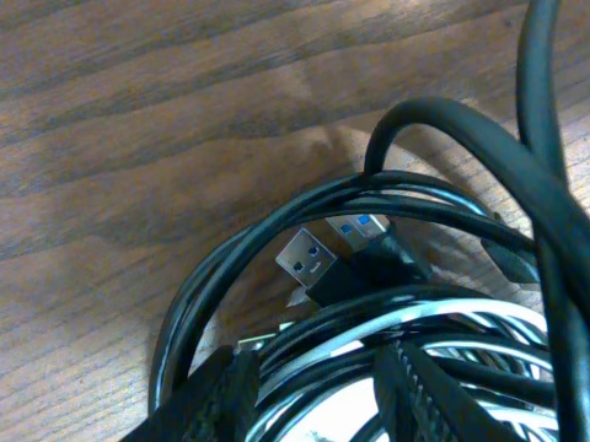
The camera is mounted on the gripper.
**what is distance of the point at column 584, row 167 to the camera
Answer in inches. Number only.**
4.8

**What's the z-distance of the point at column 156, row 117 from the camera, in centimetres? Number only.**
10.4

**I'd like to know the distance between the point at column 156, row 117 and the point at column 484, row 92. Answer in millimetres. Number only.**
92

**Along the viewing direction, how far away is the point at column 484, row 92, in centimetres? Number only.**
11.3

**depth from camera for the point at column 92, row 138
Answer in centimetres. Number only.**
10.3

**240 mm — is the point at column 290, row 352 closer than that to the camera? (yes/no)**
Yes.

